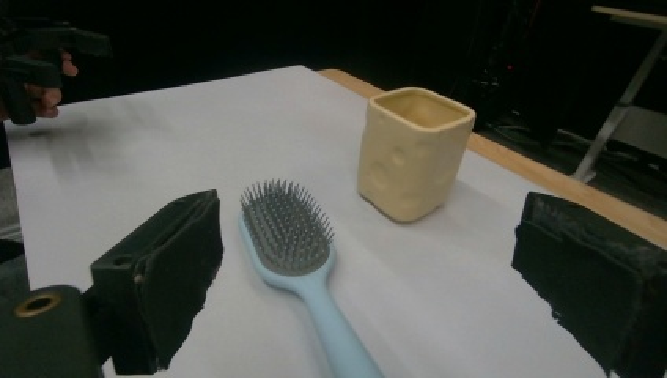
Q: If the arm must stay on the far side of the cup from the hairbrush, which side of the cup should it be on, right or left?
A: right
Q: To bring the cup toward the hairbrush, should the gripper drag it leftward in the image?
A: yes
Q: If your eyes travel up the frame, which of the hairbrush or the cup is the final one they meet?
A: the cup
